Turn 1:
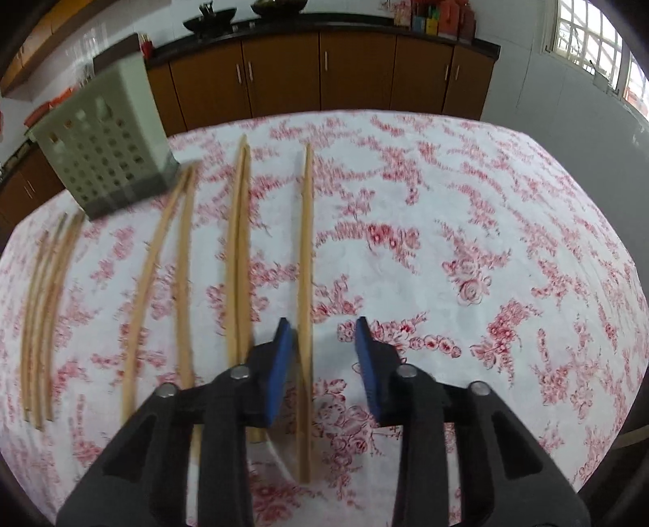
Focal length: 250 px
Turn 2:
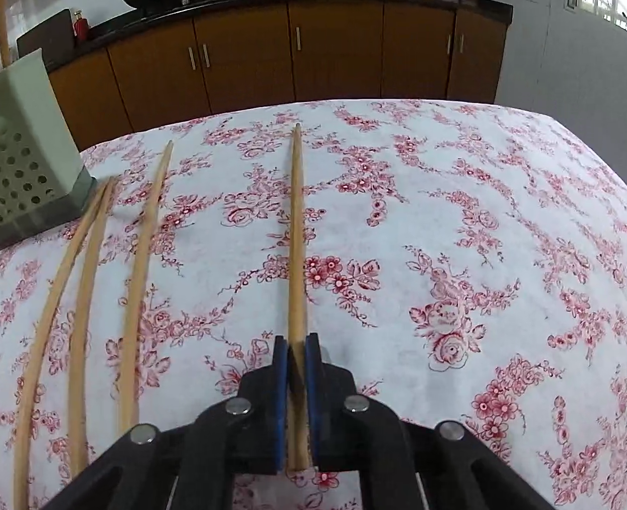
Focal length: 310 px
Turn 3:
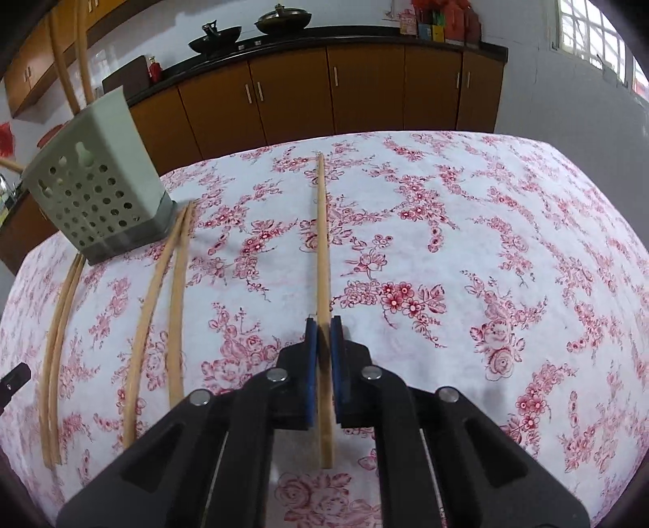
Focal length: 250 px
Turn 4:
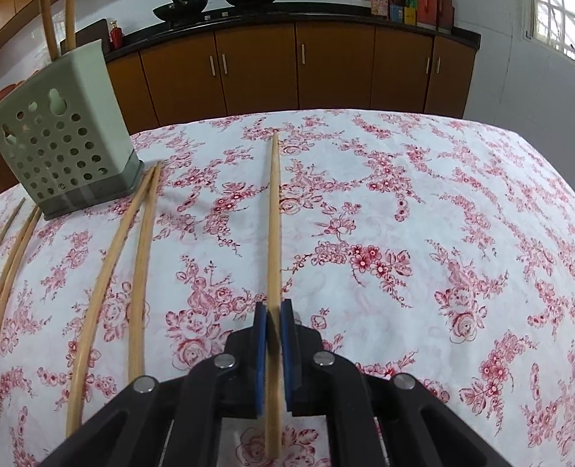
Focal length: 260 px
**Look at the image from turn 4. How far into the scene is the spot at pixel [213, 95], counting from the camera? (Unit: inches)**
It's roughly 44.9 inches from the lens.

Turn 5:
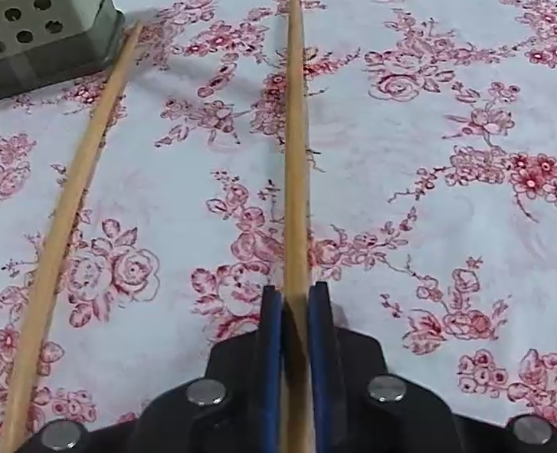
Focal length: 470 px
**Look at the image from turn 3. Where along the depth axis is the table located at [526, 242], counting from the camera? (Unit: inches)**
Close to 6.0 inches.

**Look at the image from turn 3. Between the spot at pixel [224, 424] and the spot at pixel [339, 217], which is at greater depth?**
That would be the spot at pixel [339, 217].

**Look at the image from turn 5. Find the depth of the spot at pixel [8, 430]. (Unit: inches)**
The camera is 4.6 inches from the spot at pixel [8, 430].

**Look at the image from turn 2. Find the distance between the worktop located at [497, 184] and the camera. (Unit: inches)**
8.4 inches, roughly.

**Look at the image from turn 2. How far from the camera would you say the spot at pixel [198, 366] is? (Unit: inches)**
The camera is 4.8 inches from the spot at pixel [198, 366].

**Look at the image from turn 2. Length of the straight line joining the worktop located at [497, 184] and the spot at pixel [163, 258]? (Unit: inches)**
About 9.8 inches, straight-line.

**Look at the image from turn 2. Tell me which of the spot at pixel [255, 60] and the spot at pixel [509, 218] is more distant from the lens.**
The spot at pixel [255, 60] is deeper.

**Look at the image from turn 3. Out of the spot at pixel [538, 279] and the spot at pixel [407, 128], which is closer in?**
The spot at pixel [538, 279], by the look of it.

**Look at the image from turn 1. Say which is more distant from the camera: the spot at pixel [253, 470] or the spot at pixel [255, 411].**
The spot at pixel [253, 470] is the farther one.

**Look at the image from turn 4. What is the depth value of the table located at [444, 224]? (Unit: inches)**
I'd estimate 6.7 inches.

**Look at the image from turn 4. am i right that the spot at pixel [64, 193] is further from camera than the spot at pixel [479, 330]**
Yes.

